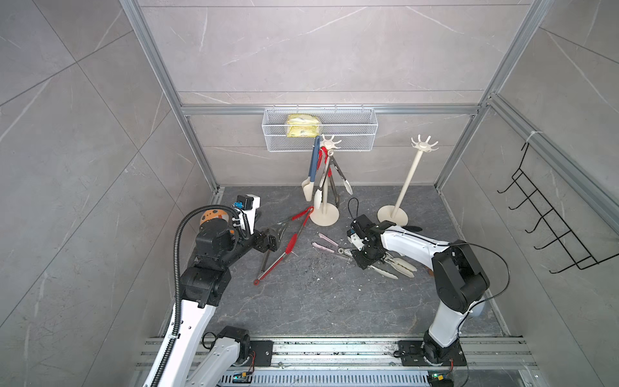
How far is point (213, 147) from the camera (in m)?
1.11
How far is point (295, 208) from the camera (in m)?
1.14
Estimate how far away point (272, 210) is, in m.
1.14
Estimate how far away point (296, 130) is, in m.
0.87
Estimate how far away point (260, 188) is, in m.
1.24
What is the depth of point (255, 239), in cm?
58.2
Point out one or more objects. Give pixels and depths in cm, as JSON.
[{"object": "white wire mesh basket", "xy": [297, 129], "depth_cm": 87.3}, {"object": "yellow packet in basket", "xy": [295, 119], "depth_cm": 85.6}]
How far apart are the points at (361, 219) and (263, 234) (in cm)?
35.4
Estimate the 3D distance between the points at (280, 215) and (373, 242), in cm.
55.2
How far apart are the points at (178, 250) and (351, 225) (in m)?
0.53
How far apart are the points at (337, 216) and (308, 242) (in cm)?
19.1
